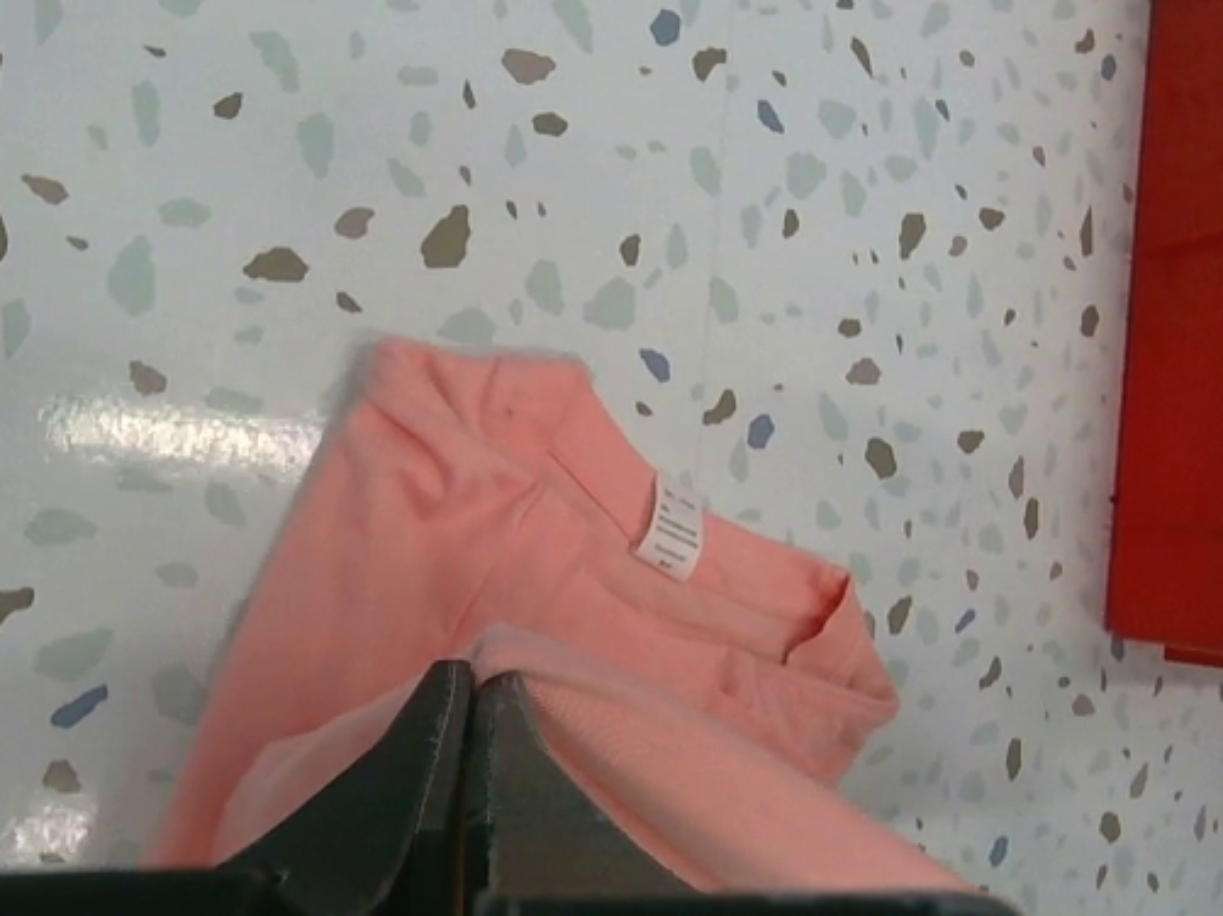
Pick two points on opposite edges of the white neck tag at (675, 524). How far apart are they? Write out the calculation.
Actual size ≈ 3.2 cm
Endpoints: (664, 570), (684, 490)
Size in pixels = √((684 − 664)² + (570 − 490)²) = 82 px
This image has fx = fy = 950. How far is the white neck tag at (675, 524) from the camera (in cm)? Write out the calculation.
Depth = focal length × actual size ÷ size in pixels = 950 × 3.2 ÷ 82 = 37.1 cm
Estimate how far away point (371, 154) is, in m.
0.30
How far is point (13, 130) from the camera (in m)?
0.25
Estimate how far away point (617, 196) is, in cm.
34.4
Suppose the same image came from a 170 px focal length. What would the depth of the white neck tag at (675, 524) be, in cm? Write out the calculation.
Depth = focal length × actual size ÷ size in pixels = 170 × 3.2 ÷ 82 = 6.6 cm
